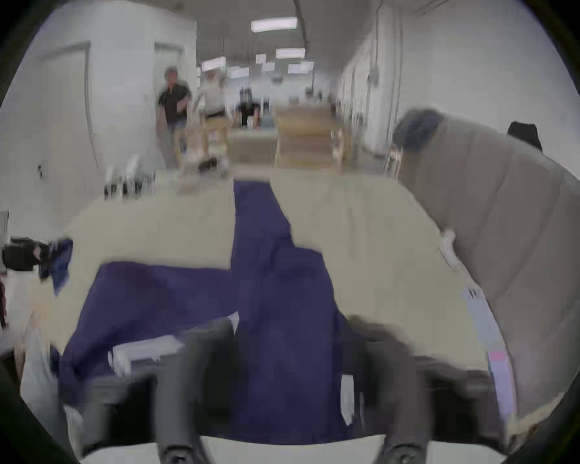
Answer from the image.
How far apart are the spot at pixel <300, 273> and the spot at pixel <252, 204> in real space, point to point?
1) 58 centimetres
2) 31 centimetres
2)
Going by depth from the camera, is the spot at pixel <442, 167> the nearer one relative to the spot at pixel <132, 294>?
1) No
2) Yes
1)
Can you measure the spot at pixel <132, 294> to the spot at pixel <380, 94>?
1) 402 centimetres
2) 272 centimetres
1)
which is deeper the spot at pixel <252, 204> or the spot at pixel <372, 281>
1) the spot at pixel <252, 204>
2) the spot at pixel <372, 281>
1)
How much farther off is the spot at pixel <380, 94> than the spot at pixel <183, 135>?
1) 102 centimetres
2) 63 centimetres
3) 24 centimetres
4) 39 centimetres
1)
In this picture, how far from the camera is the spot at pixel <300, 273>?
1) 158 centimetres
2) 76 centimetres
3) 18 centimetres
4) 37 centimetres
4)
